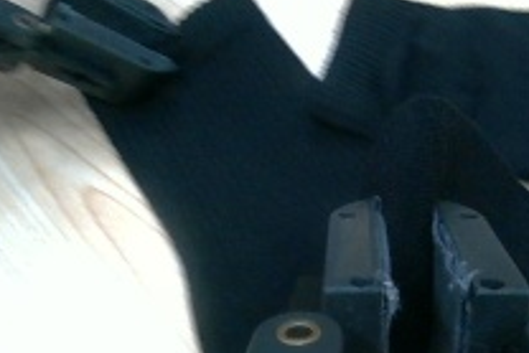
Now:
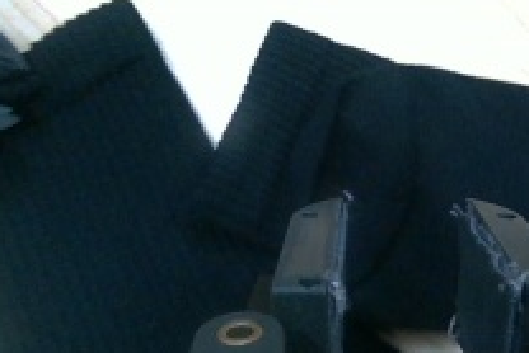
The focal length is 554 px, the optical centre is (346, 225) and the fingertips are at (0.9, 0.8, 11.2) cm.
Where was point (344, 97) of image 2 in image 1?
[416, 32]
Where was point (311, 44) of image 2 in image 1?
out of view
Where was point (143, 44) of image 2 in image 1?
[255, 15]
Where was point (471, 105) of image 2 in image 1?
[517, 29]
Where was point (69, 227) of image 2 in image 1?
[215, 141]
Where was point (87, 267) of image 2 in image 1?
[231, 166]
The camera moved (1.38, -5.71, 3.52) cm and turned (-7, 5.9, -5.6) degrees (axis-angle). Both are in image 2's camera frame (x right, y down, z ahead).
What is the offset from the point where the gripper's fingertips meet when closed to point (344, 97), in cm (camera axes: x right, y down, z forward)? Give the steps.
In image 1: (416, 32)
Lens distortion: small
With the camera's turn undone = (416, 32) rotated by (7, -5.9, 5.6) degrees = (383, -40)
Shift in y = -40 - 97 = -137 px
Pixels from centre = -40 - 225 = -265 px
Depth = (focal length × move down - pixels from centre × move ahead) / shift = (554 × (-5.71) - (-265) × 3.52) / (-137) = (-3163.34 - (-932.8)) / (-137) = -2230.54 / (-137) = 16.3 cm
Right of the camera = (x - centre x) × depth / focal length = (344 - 346) × 16.3 / 554 = -0.1 cm
Down from the camera = (y - centre y) × depth / focal length = (97 - 225) × 16.3 / 554 = -3.8 cm
Offset = (right, down, depth) - fingertips = (-0.1, -3.8, 16.3) - (0.9, 0.8, 11.2) = (-1.0, -4.6, 5.1) cm
If I closed now, would that point be between the fingertips? no
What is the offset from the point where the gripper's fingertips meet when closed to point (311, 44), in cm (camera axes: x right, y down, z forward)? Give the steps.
In image 1: out of view, so can't triangulate
Estimated depth ≈ 16.9 cm
Right of the camera = (x - centre x) × depth / focal length = (311 - 346) × 16.9 / 554 = -1.1 cm
Down from the camera = (y - centre y) × depth / focal length = (44 - 225) × 16.9 / 554 = -5.5 cm
Offset = (right, down, depth) - fingertips = (-1.1, -5.5, 16.9) - (0.9, 0.8, 11.2) = (-2.0, -6.3, 5.7) cm
If I closed now, would that point be between the fingertips? no
